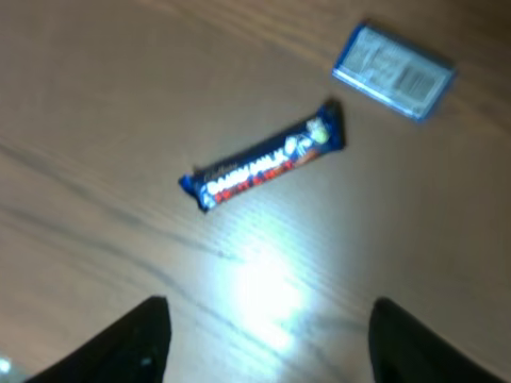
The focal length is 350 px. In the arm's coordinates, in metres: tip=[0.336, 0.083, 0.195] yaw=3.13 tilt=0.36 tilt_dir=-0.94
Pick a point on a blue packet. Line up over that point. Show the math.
Blue packet: pixel (395, 72)
Going straight down, the gripper lands at: (317, 191)
Offset right in the picture ≈ 0.052 m
Offset up in the picture ≈ 0.092 m
Picture right, in the arm's axes = (cos(yaw), sin(yaw)) = (cos(3.13), sin(3.13)) = (-1.000, 0.012)
Picture up, in the arm's axes = (-sin(yaw), cos(yaw)) = (-0.012, -1.000)
Move = offset right × picture right + offset up × picture up = 0.052 × (-1.000, 0.012) + 0.092 × (-0.012, -1.000) = (-0.053, -0.091) m
Target = tip + move = (0.336, 0.083) + (-0.053, -0.091) = (0.283, -0.008) m
Distance to move = √((-0.053)² + (-0.091)²) = 0.105 m
Lined up before the move (within 0.02 m)? 0.105 ≥ 0.02, so no
